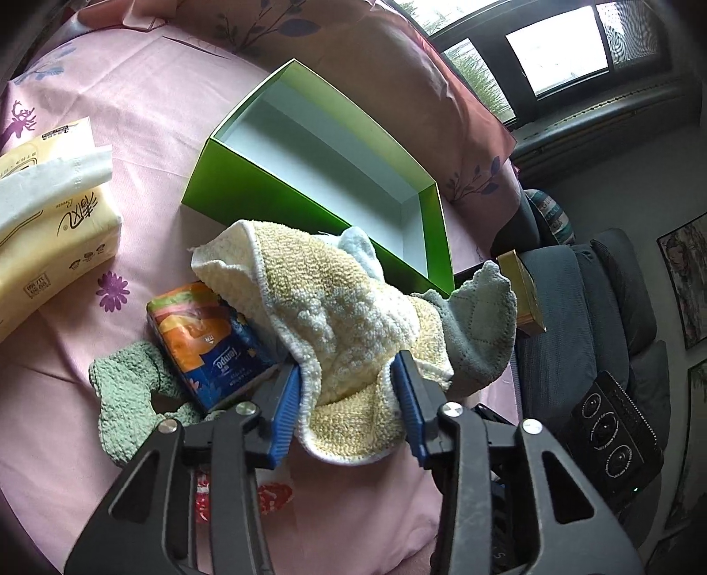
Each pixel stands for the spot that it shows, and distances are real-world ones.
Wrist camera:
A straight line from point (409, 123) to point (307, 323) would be 21 in long.
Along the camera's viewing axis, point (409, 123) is 19 in out.
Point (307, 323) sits 4 in from the camera.
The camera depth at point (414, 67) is 15 in.
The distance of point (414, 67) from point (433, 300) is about 18 in.
